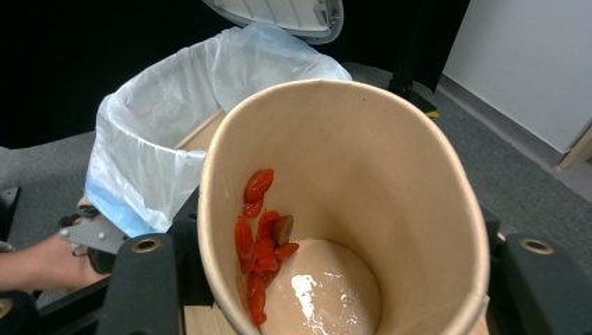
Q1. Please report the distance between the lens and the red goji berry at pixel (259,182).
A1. 12.6 cm

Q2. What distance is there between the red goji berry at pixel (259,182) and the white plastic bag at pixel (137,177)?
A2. 18.3 cm

